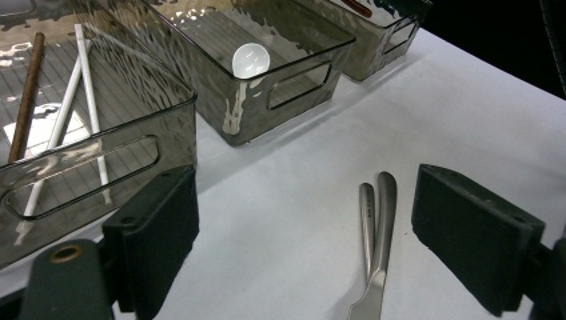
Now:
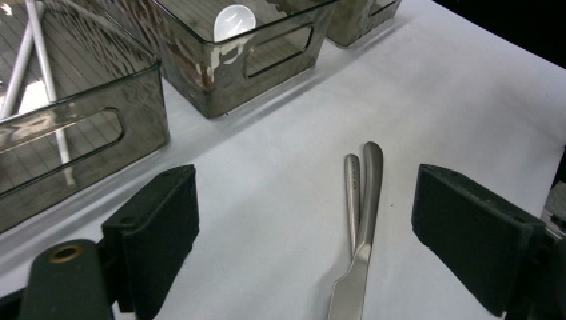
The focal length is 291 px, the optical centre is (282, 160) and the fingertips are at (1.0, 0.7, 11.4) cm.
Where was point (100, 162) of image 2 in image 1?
[134, 183]
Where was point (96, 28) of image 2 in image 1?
[139, 64]
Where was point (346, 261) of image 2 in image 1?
[362, 287]
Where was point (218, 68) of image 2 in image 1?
[245, 101]
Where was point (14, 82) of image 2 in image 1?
[62, 110]
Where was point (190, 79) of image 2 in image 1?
[217, 110]
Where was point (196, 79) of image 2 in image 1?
[225, 111]
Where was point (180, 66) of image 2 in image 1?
[210, 98]
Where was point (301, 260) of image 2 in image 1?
[317, 284]
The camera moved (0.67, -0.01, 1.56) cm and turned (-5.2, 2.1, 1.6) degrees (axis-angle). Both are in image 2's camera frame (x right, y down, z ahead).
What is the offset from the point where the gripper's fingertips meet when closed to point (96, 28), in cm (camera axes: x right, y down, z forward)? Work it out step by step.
In image 1: (139, 64)
Lens distortion: small
Corrected for the turn = (139, 64) rotated by (5.2, -2.1, -1.6) degrees = (117, 36)
Disparity in x = 117 - 96 = 21 px
Pixels from centre = 117 - 282 = -165 px
Depth = (focal length * move right - pixels from centre * move ahead) / disparity = (291 * 0.67 - (-165) * 1.56) / 21 = (194.97 - (-257.4)) / 21 = 452.37 / 21 = 21.5 cm
Right of the camera ≈ -13.9 cm
Down from the camera ≈ -9.9 cm
From the fingertips = (right, down, depth) - fingertips = (-13.9, -9.9, 21.5) - (1.0, 0.7, 11.4) = (-14.9, -10.6, 10.1) cm
Between the fingers? no
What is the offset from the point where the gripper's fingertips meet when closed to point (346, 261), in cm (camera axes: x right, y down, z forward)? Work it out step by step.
In image 1: (362, 287)
Lens distortion: small
Corrected for the turn = (362, 287) rotated by (5.2, -2.1, -1.6) degrees = (351, 254)
Disparity in y = 254 - 261 = -7 px, too small to triangulate
Depth by eye ≈ 20.5 cm
Right of the camera = (x - centre x) * depth / focal length = (346 - 282) * 20.5 / 291 = 4.5 cm
Down from the camera = (y - centre y) * depth / focal length = (261 - 160) * 20.5 / 291 = 7.1 cm
From the fingertips = (right, down, depth) - fingertips = (4.5, 7.1, 20.5) - (1.0, 0.7, 11.4) = (3.5, 6.4, 9.1) cm
Between the fingers? no
